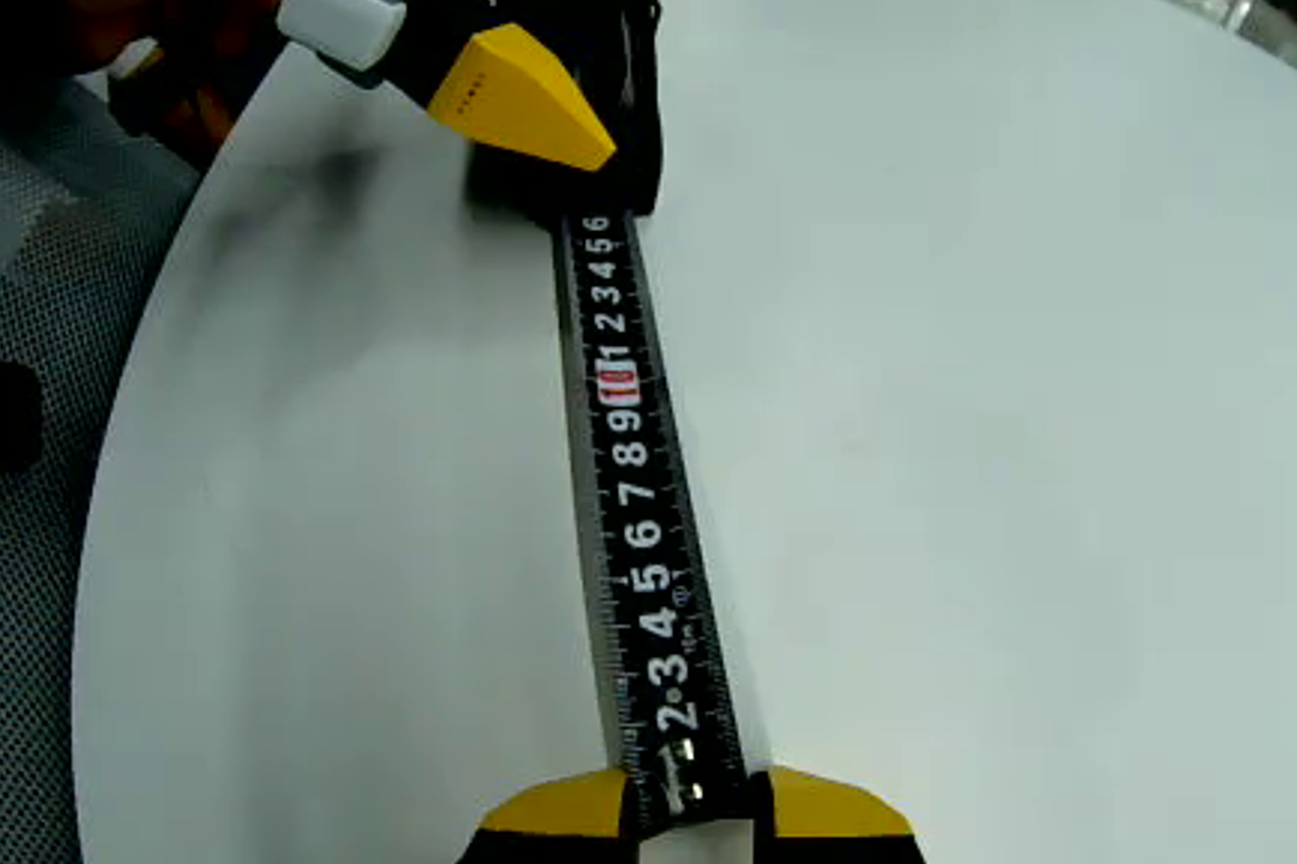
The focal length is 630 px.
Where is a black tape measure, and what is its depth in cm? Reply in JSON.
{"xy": [652, 623], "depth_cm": 11.9}
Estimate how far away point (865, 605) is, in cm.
14.3
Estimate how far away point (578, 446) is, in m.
0.15
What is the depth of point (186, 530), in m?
0.14
